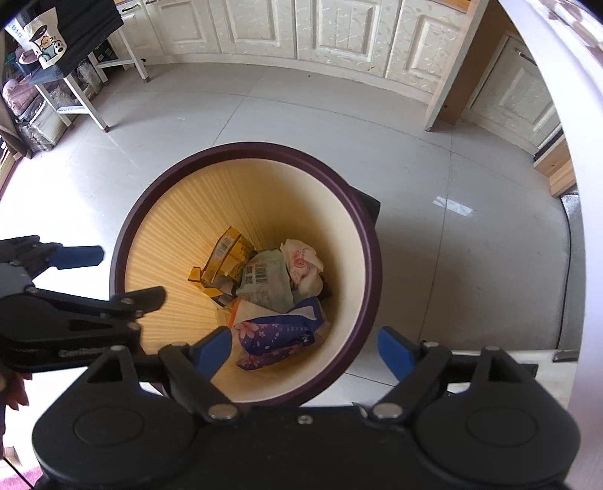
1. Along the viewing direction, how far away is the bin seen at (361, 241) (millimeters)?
232mm
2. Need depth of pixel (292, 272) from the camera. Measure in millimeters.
361mm
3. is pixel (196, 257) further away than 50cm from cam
no
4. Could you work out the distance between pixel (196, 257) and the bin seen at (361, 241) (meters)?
0.234m
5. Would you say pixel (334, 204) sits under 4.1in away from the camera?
no
